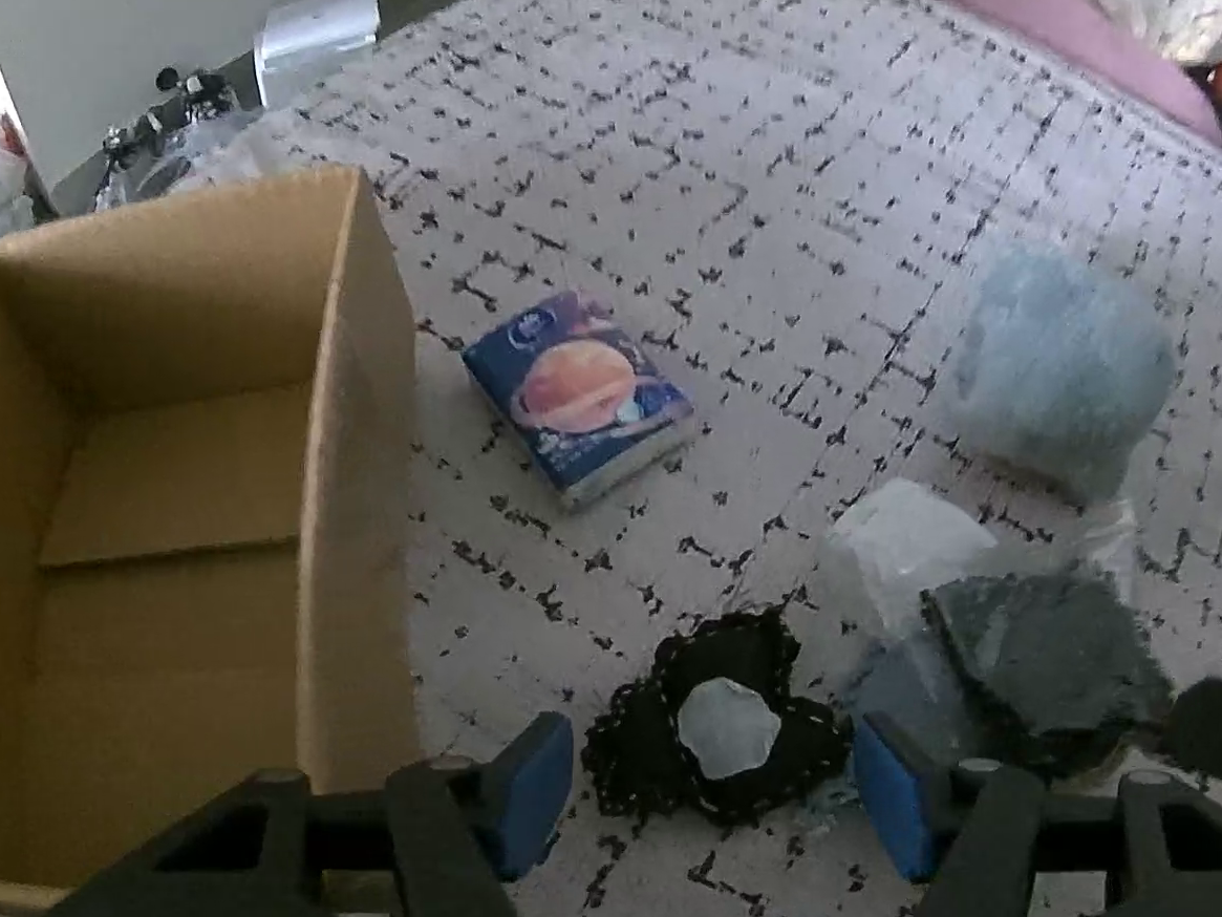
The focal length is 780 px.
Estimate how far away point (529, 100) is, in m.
0.34
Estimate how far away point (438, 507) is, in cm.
24.6
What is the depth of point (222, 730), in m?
0.20
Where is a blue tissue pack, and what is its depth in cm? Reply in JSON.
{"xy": [579, 400], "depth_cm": 24.2}
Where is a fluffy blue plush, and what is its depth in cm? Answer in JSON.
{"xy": [1062, 368], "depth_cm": 21.4}
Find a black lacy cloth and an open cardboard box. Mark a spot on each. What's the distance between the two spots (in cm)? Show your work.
Black lacy cloth: pixel (715, 736), depth ≈ 19.6 cm
Open cardboard box: pixel (149, 515), depth ≈ 21.6 cm
Difference across the image ≈ 20.3 cm
Depth difference = 21.6 − 19.6 = 2.0 cm
Straight-line distance = √(difference across the image² + depth difference²) = √(20.3² + 2.0²) = 20.4 cm
